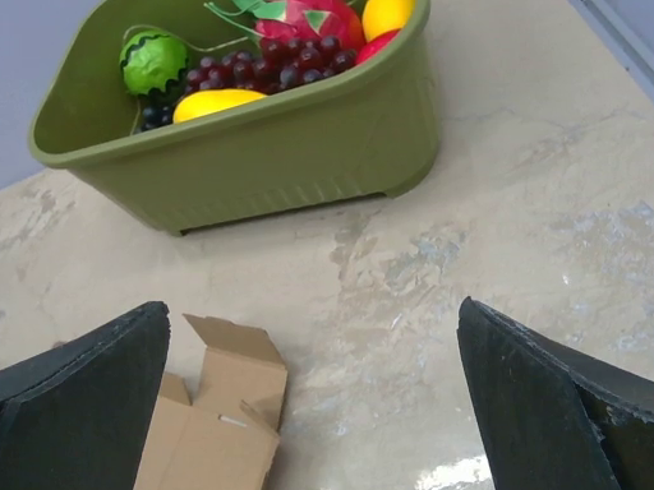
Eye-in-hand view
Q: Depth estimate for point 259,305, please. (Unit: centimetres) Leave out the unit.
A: 47.4
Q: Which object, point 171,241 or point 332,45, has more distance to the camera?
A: point 171,241
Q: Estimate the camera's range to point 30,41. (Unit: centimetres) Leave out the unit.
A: 60.1
